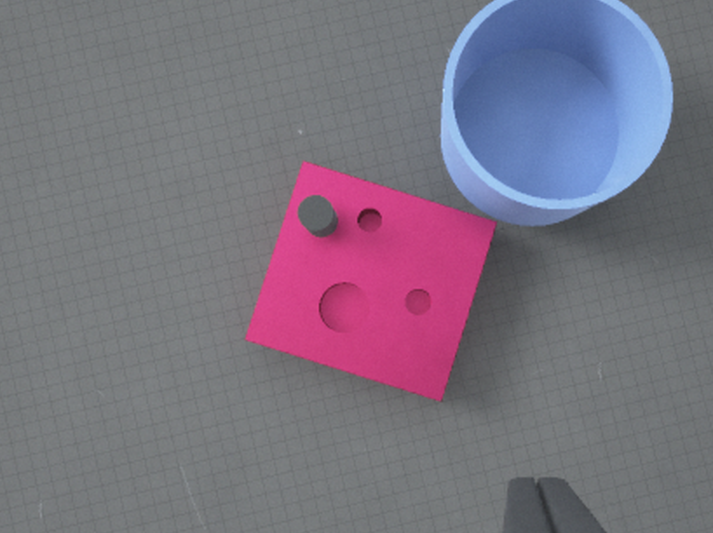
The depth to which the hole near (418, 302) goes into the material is 8 mm.
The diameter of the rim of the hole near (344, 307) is 26 mm.
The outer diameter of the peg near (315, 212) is 17 mm.
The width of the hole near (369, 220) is 13 mm.
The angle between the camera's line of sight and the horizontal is 82°.
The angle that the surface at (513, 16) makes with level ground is 87°.
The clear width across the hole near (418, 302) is 13 mm.
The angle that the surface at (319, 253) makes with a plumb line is 90°.
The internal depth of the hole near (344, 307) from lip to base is 7 mm.
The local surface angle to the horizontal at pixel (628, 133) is 87°.
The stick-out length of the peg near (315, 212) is 20 mm.
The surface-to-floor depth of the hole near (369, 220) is 13 mm.
